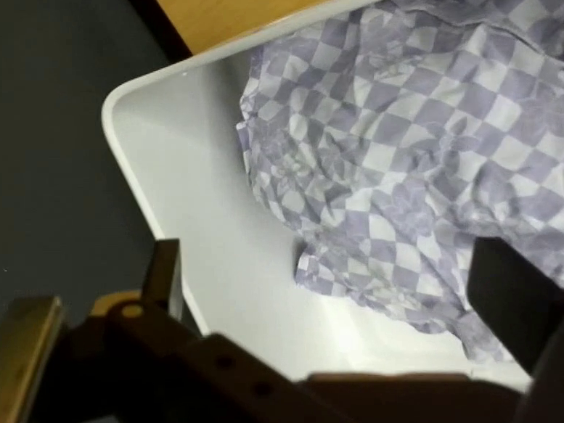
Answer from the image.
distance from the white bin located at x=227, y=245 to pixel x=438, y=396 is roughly 29.0cm
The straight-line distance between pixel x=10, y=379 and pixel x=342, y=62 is 25.0cm.
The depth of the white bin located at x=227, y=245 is 37.9cm.
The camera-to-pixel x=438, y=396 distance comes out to 9.7cm.
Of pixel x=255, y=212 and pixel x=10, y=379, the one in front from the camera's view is pixel x=10, y=379.
